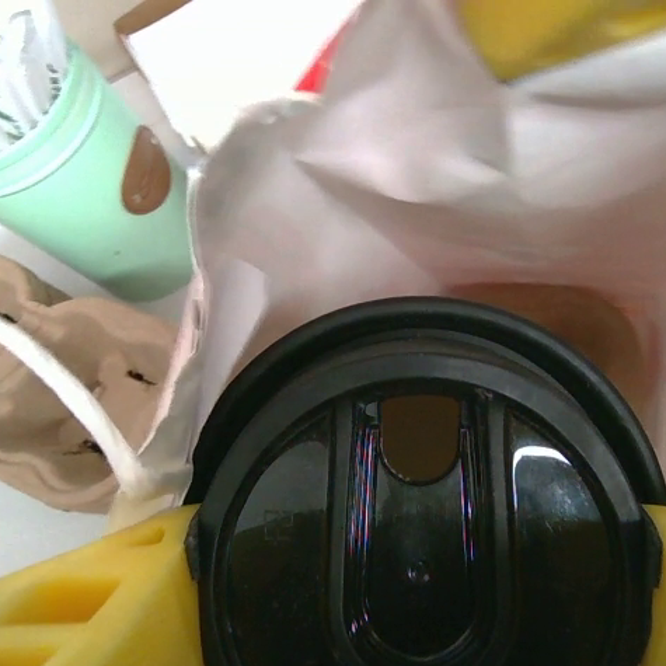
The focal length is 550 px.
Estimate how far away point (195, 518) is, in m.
0.085
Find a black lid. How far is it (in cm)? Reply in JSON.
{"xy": [433, 480], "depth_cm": 8.7}
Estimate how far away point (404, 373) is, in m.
0.085
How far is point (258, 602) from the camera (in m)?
0.081
